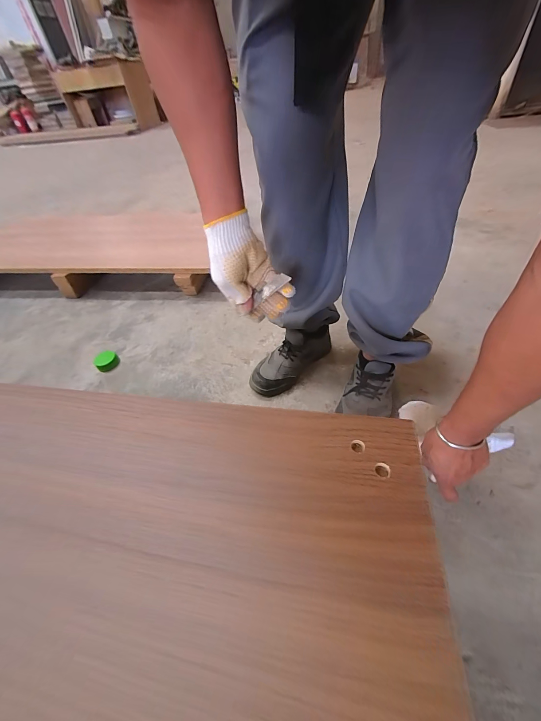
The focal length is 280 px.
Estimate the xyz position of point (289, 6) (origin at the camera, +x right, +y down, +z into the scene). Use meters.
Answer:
(0.022, -0.403, 0.320)

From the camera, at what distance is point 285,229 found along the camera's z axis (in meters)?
0.491

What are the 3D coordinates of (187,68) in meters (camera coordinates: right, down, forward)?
(-0.092, -0.325, 0.312)

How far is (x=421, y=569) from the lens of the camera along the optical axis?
7.43 inches

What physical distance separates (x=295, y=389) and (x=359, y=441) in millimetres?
450

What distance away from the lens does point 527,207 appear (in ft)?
5.846

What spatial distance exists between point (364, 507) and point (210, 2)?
0.535 metres

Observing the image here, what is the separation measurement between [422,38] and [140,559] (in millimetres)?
558

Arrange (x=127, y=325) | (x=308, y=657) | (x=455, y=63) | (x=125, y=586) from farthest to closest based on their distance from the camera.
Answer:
(x=127, y=325), (x=455, y=63), (x=125, y=586), (x=308, y=657)

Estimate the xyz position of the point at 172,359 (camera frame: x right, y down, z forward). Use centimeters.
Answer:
(-28.1, -0.3, 80.7)

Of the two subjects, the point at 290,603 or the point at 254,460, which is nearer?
the point at 290,603

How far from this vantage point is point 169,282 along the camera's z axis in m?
1.104

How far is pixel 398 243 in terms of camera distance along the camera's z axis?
1.283 ft

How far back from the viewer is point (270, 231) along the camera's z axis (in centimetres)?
49.8

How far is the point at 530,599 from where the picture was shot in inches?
15.90

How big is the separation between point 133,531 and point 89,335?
85.2 centimetres

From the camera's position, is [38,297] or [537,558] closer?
[537,558]

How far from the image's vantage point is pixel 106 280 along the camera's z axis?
1081mm

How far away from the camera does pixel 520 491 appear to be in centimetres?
50.7

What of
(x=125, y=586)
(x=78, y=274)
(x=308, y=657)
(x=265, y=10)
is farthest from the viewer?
(x=78, y=274)

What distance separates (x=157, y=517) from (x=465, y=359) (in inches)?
32.00

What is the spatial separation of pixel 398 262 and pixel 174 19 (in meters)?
0.370

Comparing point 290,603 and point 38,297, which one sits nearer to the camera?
point 290,603
